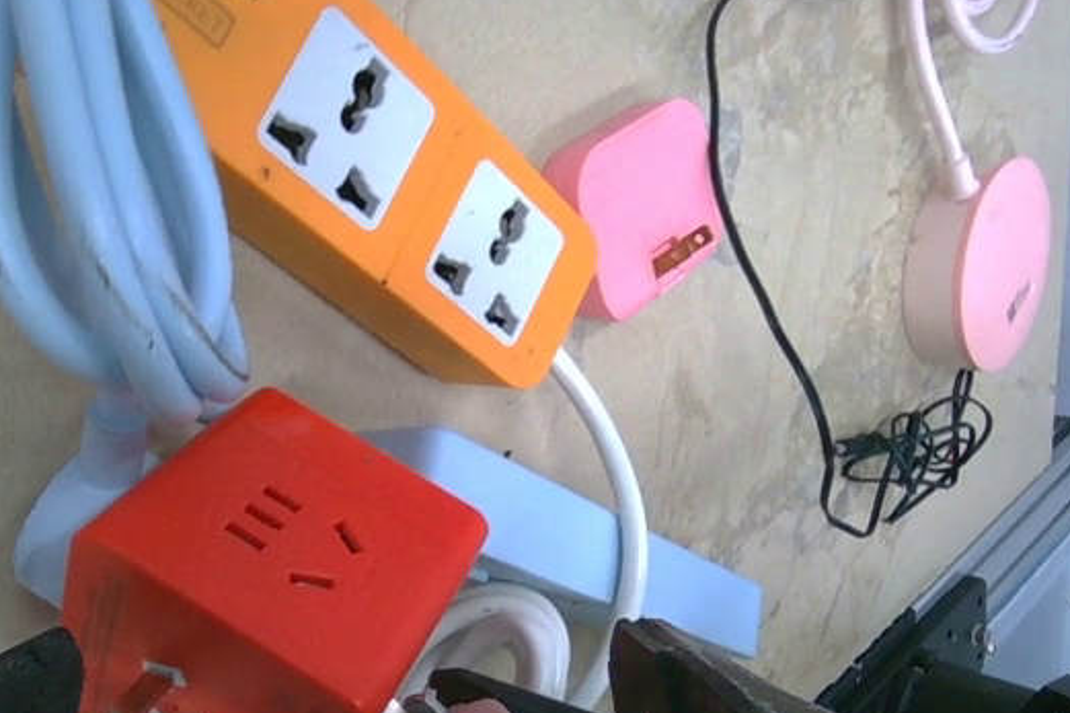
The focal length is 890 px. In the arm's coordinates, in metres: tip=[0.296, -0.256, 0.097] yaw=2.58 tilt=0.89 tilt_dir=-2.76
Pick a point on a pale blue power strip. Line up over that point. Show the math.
Pale blue power strip: pixel (553, 527)
Spot straight below the gripper: (347, 628)
Gap right in the image ≈ 0.092 m
Gap up in the image ≈ 0.000 m
Image right, in the arm's axes = (cos(yaw), sin(yaw)) = (cos(2.58), sin(2.58)) = (-0.846, 0.533)
Image up, in the arm's axes = (-sin(yaw), cos(yaw)) = (-0.533, -0.846)
Move = gap right × image right + gap up × image up = 0.092 × (-0.846, 0.533) + 0.000 × (-0.533, -0.846) = (-0.078, 0.049) m
Goal = tip + move = (0.296, -0.256) + (-0.078, 0.049) = (0.218, -0.207) m
Length of the move = √((-0.078)² + 0.049²) = 0.092 m
Lined up already (within 0.02 m)? 0.092 ≥ 0.02, so no
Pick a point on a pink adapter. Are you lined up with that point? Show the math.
Pink adapter: pixel (631, 177)
Spot straight below the gripper: (347, 628)
Gap right in the image ≈ 0.141 m
Gap up in the image ≈ 0.099 m
Image right, in the arm's axes = (cos(yaw), sin(yaw)) = (cos(2.58), sin(2.58)) = (-0.846, 0.533)
Image up, in the arm's axes = (-sin(yaw), cos(yaw)) = (-0.533, -0.846)
Move = gap right × image right + gap up × image up = 0.141 × (-0.846, 0.533) + 0.099 × (-0.533, -0.846) = (-0.172, -0.009) m
Goal = tip + move = (0.296, -0.256) + (-0.172, -0.009) = (0.124, -0.265) m
Length of the move = √((-0.172)² + (-0.009)²) = 0.172 m
Lined up (within 0.02 m)? 0.172 ≥ 0.02, so no
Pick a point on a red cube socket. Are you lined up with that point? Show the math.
Red cube socket: pixel (268, 572)
Spot straight below the gripper: (347, 628)
Gap right in the image ≈ -0.009 m
Gap up in the image ≈ 0.009 m
Image right, in the arm's axes = (cos(yaw), sin(yaw)) = (cos(2.58), sin(2.58)) = (-0.846, 0.533)
Image up, in the arm's axes = (-sin(yaw), cos(yaw)) = (-0.533, -0.846)
Move = gap right × image right + gap up × image up = -0.009 × (-0.846, 0.533) + 0.009 × (-0.533, -0.846) = (0.003, -0.012) m
Goal = tip + move = (0.296, -0.256) + (0.003, -0.012) = (0.299, -0.268) m
Length of the move = √(0.003² + (-0.012)²) = 0.012 m
Lined up (within 0.02 m)? 0.012 < 0.02, so yes
